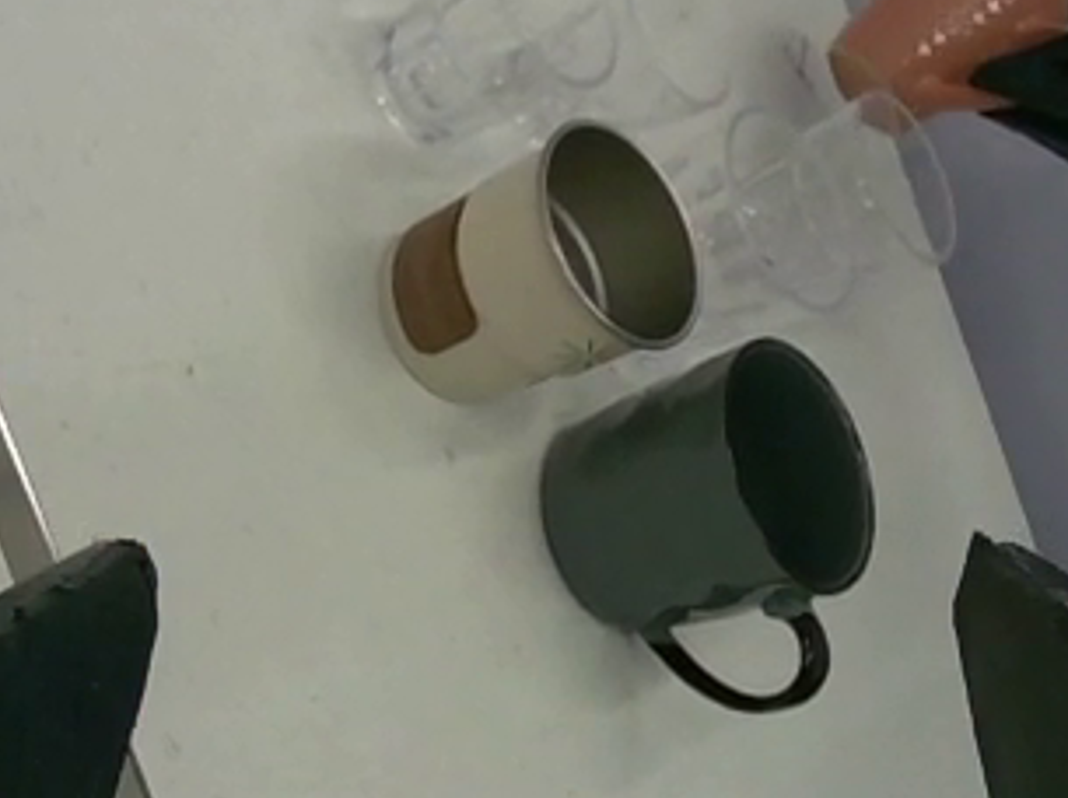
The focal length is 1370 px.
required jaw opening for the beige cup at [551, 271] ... 6.7 centimetres
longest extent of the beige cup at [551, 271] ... 10.5 centimetres
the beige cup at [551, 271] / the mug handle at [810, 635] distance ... 15.1 centimetres
